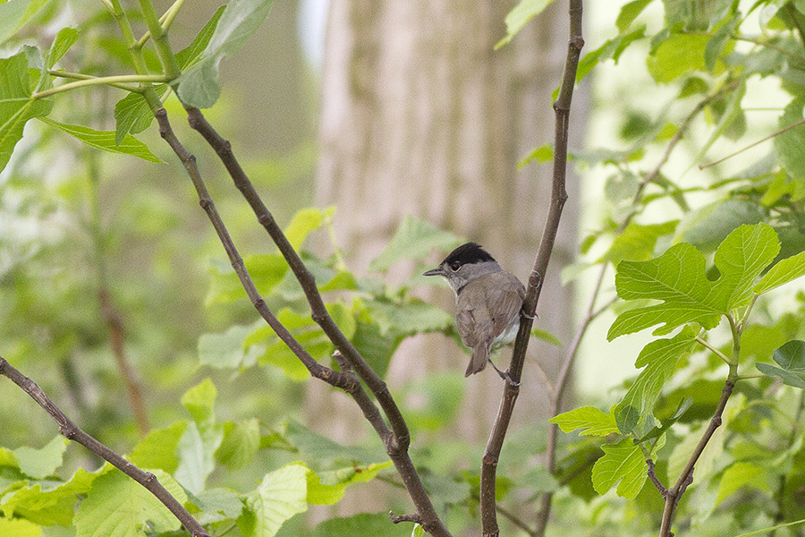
Question: I want to know how far the leaf stem at (101, 81) is from the camera. (Unit: inches) Answer in JSON.
Answer: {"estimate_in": 21.2}

Question: The small grey bird at (483, 302) — how wide is it in reality, in inches? Answer in JSON.
Answer: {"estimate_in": 2.0}

Question: What would the leaf stem at (101, 81) measure tip to tip, in inches? Answer in JSON.
Answer: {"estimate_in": 2.6}

